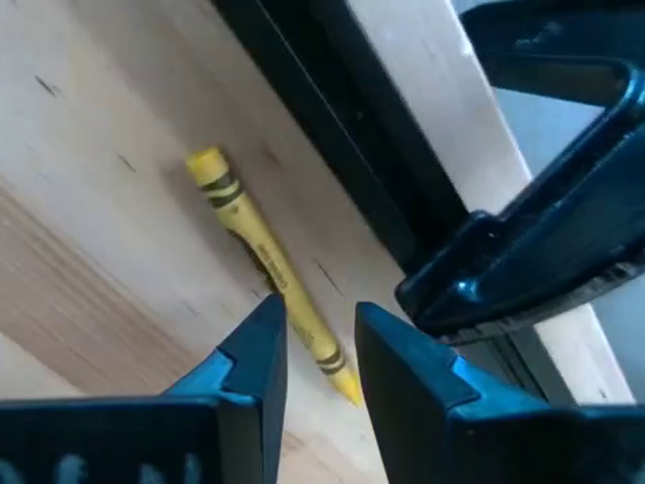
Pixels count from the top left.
Does the lone yellow crayon at (257,256) sit on the left-hand side of the gripper in this picture? Yes
What is the depth gap between the gripper fingertips and the lone yellow crayon at (257,256), along the approach direction only? Round it. Tell me briefly. 1cm more.
Sideways, where's the black clamp at (551,256) compared to the fingertips? Round it. Tell me briefly. From here, 4cm right.
Before grasping, in my camera's picture, do I need to go up or down to point straight at the black clamp at (551,256)? Answer in a sentence. Go up to aim at the black clamp at (551,256).
